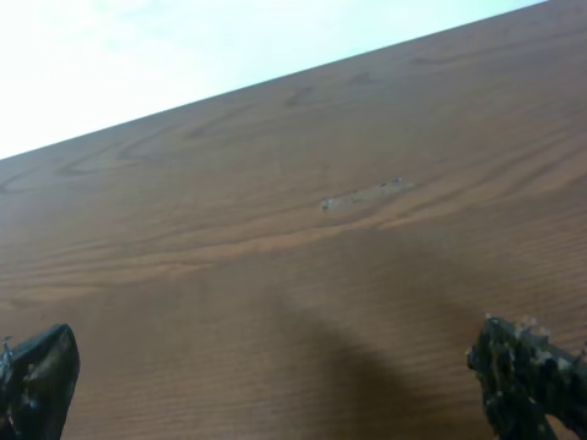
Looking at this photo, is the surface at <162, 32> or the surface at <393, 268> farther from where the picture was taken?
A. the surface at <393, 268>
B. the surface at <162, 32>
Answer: B
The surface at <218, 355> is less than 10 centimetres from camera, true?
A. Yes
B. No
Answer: B
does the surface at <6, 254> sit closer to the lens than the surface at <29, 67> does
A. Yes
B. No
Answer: A
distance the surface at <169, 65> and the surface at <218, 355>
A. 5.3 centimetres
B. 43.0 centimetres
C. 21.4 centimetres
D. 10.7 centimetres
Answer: B
